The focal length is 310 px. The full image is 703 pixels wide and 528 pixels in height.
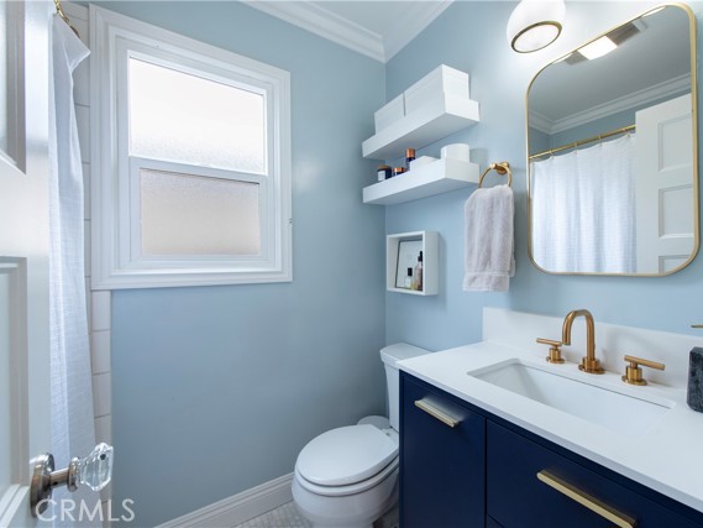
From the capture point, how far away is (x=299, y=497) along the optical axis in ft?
3.86

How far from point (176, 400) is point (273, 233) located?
0.85m

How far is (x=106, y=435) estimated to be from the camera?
49.4 inches

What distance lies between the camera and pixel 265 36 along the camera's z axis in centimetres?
158

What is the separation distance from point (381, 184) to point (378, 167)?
260 mm

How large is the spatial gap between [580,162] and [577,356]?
65cm

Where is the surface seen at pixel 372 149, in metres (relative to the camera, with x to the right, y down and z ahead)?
(0.12, -0.62, 1.68)

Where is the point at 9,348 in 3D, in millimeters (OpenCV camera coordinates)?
(-447, 110, 437)

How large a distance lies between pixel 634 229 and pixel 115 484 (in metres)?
2.05

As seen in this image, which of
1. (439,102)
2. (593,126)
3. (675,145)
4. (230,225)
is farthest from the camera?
(230,225)

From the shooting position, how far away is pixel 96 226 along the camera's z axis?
1246mm

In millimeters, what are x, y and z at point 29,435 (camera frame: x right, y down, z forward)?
(-460, 247, 476)

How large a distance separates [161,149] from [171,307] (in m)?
0.69

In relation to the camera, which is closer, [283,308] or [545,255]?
[545,255]

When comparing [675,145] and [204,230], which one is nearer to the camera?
[675,145]

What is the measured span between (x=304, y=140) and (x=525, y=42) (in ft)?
3.46

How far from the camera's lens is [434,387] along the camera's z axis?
3.08ft

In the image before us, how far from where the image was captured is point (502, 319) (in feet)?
4.04

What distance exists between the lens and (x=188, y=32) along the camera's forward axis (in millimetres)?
1414

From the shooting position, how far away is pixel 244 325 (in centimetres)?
152

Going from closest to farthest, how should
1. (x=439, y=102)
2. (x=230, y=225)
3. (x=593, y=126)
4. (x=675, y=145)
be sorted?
(x=675, y=145) < (x=593, y=126) < (x=439, y=102) < (x=230, y=225)

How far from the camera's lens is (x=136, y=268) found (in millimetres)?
1329

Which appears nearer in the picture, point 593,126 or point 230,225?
point 593,126
